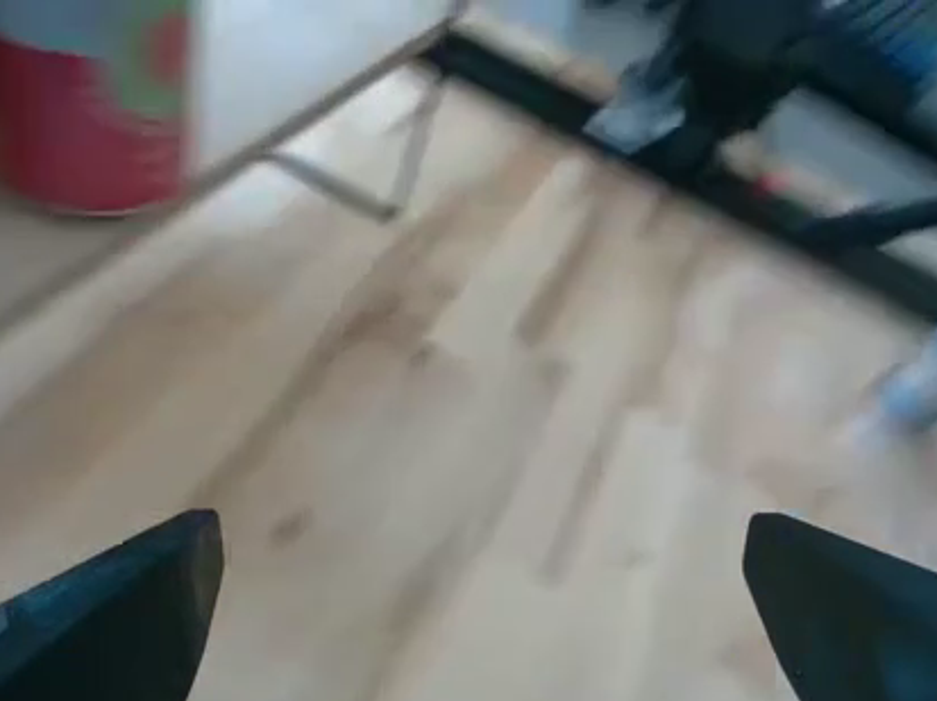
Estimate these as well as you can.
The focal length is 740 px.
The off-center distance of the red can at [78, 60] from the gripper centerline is 0.099 metres to the left.
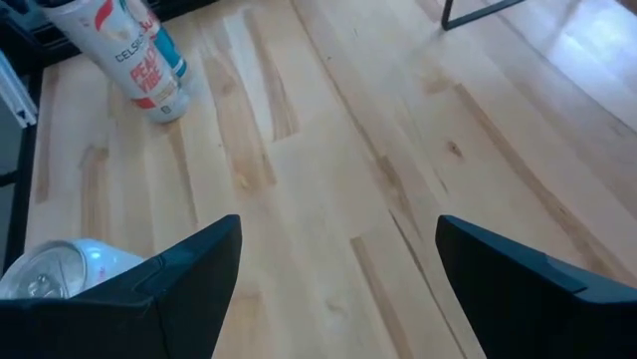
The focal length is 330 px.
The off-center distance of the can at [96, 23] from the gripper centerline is 0.199 metres to the left.
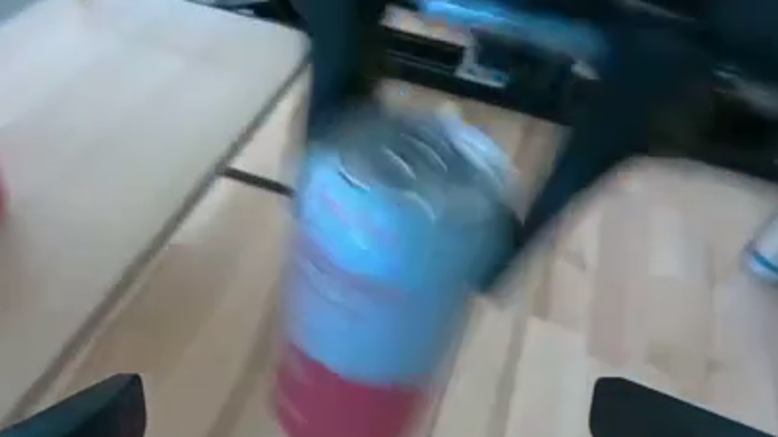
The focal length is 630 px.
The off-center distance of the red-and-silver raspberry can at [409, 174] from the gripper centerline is 0.016 metres to the right.
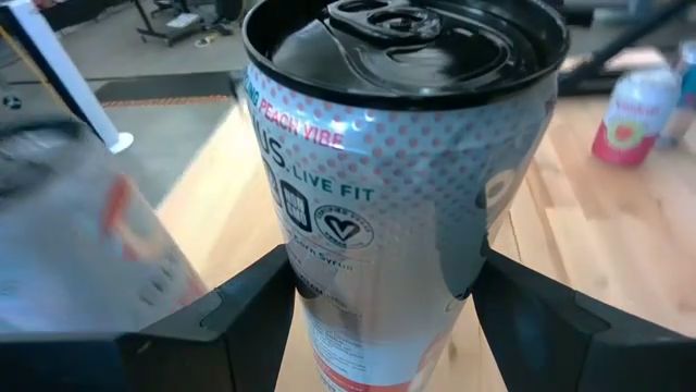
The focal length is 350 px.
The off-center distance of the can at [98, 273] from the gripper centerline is 0.097 metres to the left.
